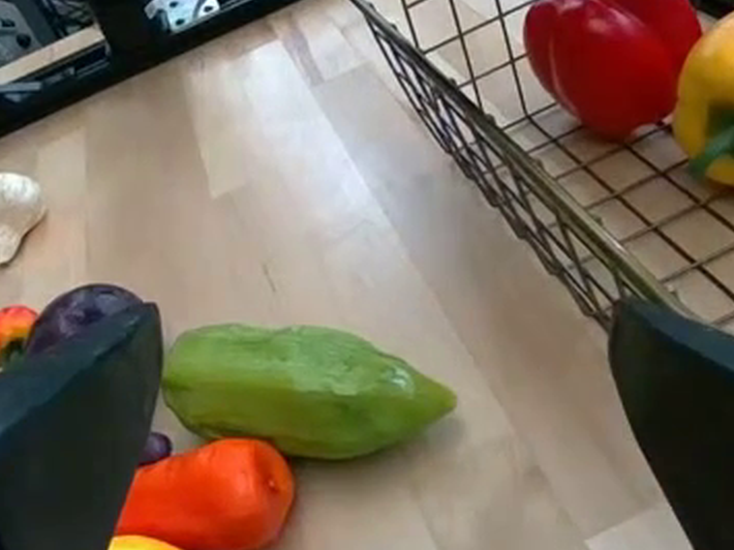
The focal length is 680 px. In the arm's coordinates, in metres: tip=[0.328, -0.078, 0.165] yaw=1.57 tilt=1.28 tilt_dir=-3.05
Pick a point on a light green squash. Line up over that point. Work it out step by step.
Light green squash: pixel (300, 391)
Where the gripper would land: below the picture
Error right in the picture ≈ -0.060 m
Error up in the picture ≈ 0.091 m
Picture right, in the arm's axes = (cos(yaw), sin(yaw)) = (cos(1.57), sin(1.57)) = (0.001, 1.000)
Picture up, in the arm's axes = (-sin(yaw), cos(yaw)) = (-1.000, 0.001)
Move = error right × picture right + error up × picture up = -0.060 × (0.001, 1.000) + 0.091 × (-1.000, 0.001) = (-0.091, -0.060) m
Goal = tip + move = (0.328, -0.078) + (-0.091, -0.060) = (0.237, -0.138) m
Distance to move = √((-0.091)² + (-0.060)²) = 0.109 m
Lined up before the move (within 0.02 m)? 0.109 ≥ 0.02, so no
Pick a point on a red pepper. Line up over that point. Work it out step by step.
Red pepper: pixel (613, 36)
Where the gripper would land: below the picture
Error right in the picture ≈ 0.111 m
Error up in the picture ≈ 0.246 m
Picture right, in the arm's axes = (cos(yaw), sin(yaw)) = (cos(1.57), sin(1.57)) = (0.001, 1.000)
Picture up, in the arm's axes = (-sin(yaw), cos(yaw)) = (-1.000, 0.001)
Move = error right × picture right + error up × picture up = 0.111 × (0.001, 1.000) + 0.246 × (-1.000, 0.001) = (-0.246, 0.111) m
Goal = tip + move = (0.328, -0.078) + (-0.246, 0.111) = (0.082, 0.033) m
Distance to move = √((-0.246)² + 0.111²) = 0.270 m
Lined up before the move (within 0.02 m)? 0.270 ≥ 0.02, so no
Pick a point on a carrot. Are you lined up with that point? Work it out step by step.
Carrot: pixel (205, 491)
Where the gripper would land: below the picture
Error right in the picture ≈ -0.100 m
Error up in the picture ≈ 0.061 m
Picture right, in the arm's axes = (cos(yaw), sin(yaw)) = (cos(1.57), sin(1.57)) = (0.001, 1.000)
Picture up, in the arm's axes = (-sin(yaw), cos(yaw)) = (-1.000, 0.001)
Move = error right × picture right + error up × picture up = -0.100 × (0.001, 1.000) + 0.061 × (-1.000, 0.001) = (-0.061, -0.100) m
Goal = tip + move = (0.328, -0.078) + (-0.061, -0.100) = (0.267, -0.178) m
Distance to move = √((-0.061)² + (-0.100)²) = 0.117 m
Lined up (within 0.02 m)? 0.117 ≥ 0.02, so no
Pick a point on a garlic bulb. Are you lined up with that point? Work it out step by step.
Garlic bulb: pixel (9, 211)
Where the gripper would land: below the picture
Error right in the picture ≈ -0.286 m
Error up in the picture ≈ 0.306 m
Picture right, in the arm's axes = (cos(yaw), sin(yaw)) = (cos(1.57), sin(1.57)) = (0.001, 1.000)
Picture up, in the arm's axes = (-sin(yaw), cos(yaw)) = (-1.000, 0.001)
Move = error right × picture right + error up × picture up = -0.286 × (0.001, 1.000) + 0.306 × (-1.000, 0.001) = (-0.306, -0.286) m
Goal = tip + move = (0.328, -0.078) + (-0.306, -0.286) = (0.022, -0.364) m
Distance to move = √((-0.306)² + (-0.286)²) = 0.419 m
Lined up (within 0.02 m)? 0.419 ≥ 0.02, so no
